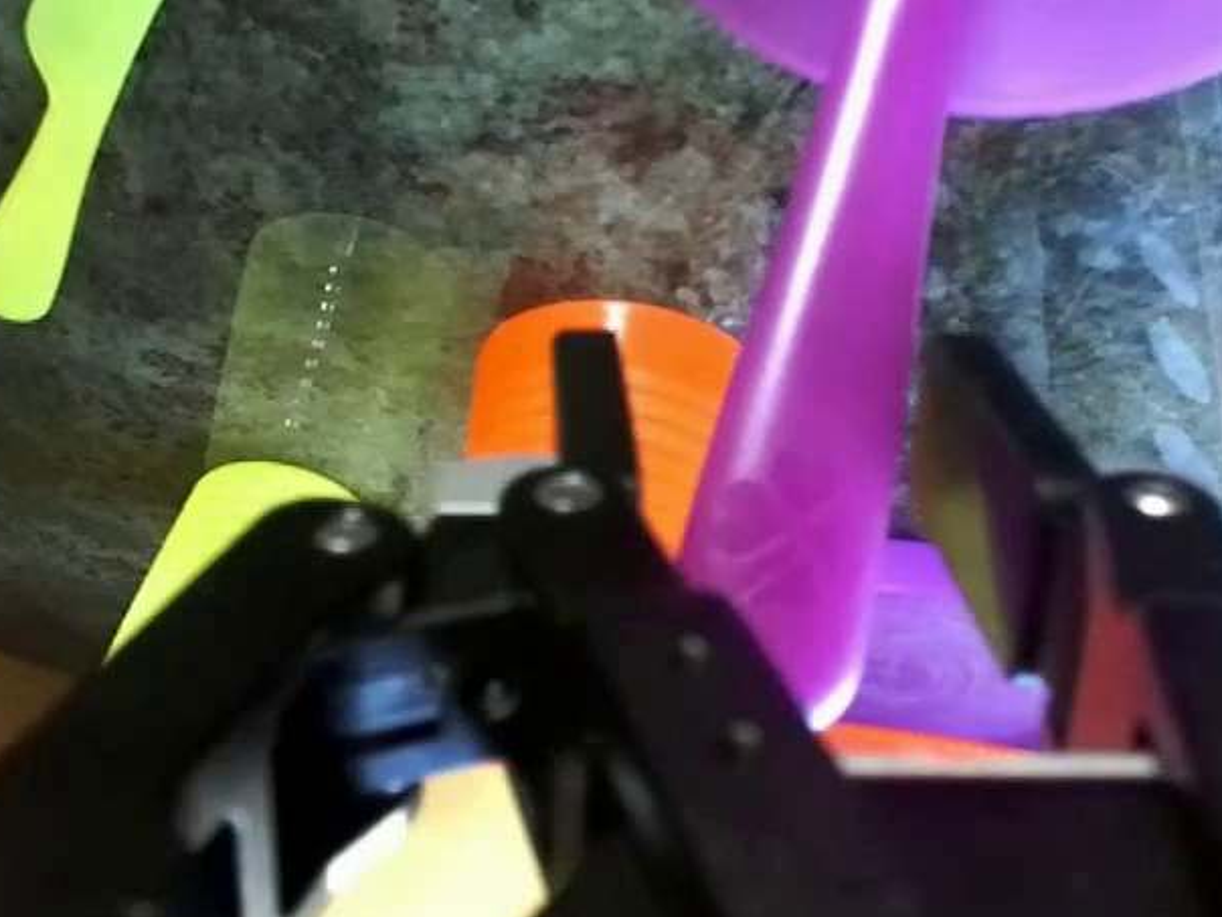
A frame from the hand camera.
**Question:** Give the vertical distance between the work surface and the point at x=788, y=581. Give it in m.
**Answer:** 0.134

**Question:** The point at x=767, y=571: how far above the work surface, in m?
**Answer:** 0.134

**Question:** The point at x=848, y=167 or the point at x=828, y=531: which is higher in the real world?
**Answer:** point at x=828, y=531

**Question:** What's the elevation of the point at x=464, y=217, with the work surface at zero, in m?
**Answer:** 0.000

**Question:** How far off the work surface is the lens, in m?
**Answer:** 0.209

